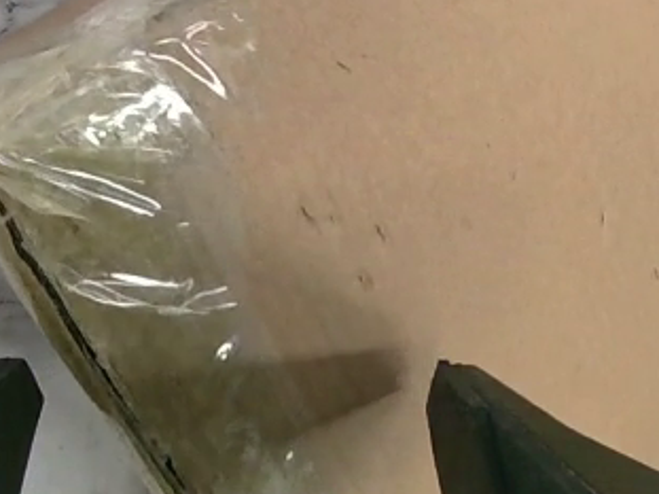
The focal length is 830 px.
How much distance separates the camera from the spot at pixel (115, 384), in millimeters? 124 mm.
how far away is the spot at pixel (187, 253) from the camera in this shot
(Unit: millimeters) 125 mm.
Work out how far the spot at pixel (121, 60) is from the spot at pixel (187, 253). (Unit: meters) 0.030 m.
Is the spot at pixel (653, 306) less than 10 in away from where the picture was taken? Yes.
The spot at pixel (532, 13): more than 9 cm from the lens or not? Yes.
